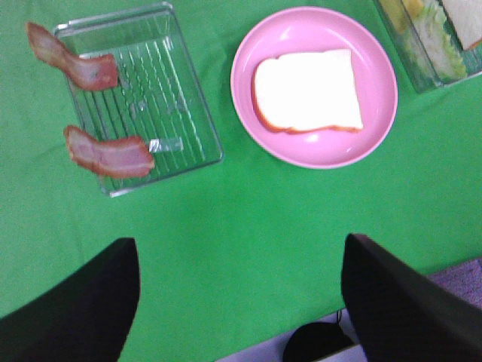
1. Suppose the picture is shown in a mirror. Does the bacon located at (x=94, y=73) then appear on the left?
no
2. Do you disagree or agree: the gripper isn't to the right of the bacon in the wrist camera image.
disagree
